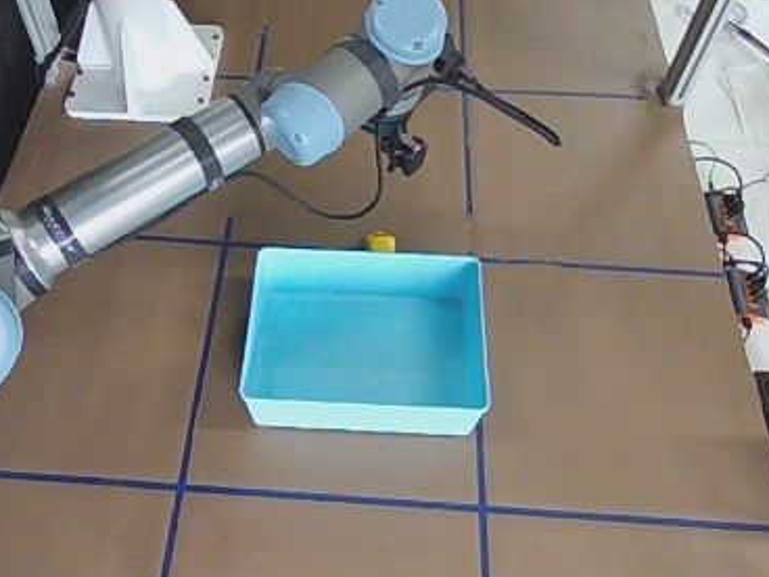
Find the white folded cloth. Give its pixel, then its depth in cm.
(755, 101), 159.2 cm
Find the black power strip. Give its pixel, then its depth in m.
(751, 302), 1.276 m
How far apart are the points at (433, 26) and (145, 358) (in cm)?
66.2
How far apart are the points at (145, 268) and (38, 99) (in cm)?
46.0
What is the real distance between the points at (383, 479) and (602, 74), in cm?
93.2
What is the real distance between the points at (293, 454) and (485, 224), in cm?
50.4
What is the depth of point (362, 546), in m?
0.980
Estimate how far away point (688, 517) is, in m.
1.002
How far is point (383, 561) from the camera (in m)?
0.969
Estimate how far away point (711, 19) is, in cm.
128.4
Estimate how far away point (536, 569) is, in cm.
96.3
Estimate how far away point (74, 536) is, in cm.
98.6
